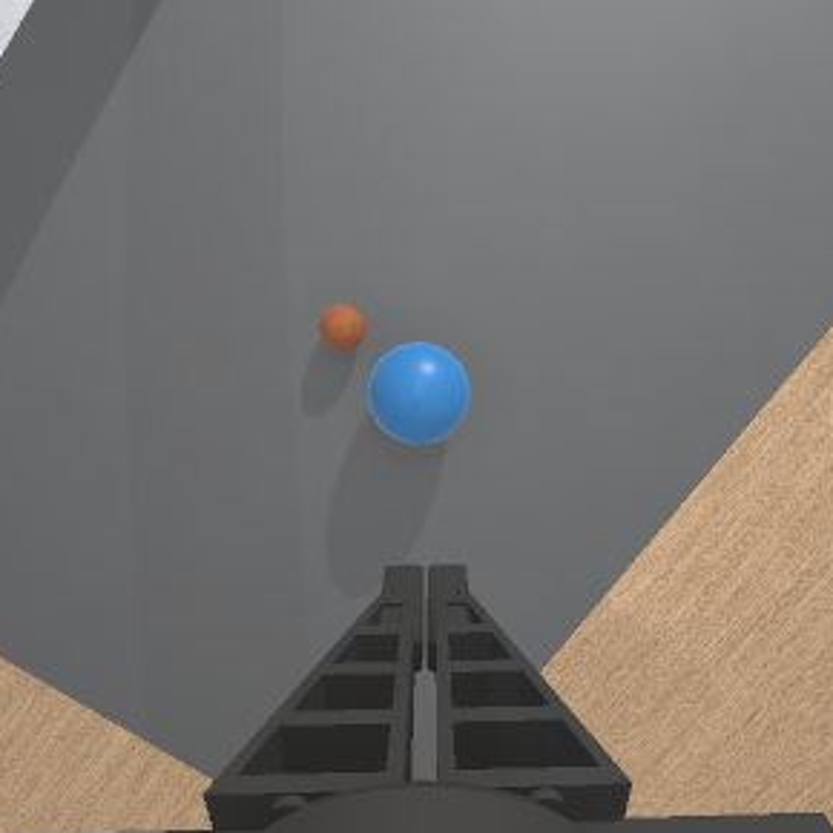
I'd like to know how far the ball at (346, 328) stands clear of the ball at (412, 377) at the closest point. ~21 mm
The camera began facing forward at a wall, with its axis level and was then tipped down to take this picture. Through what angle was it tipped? ~82 degrees
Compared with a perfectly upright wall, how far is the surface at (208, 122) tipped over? ~90 degrees
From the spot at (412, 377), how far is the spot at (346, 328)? ~63 mm
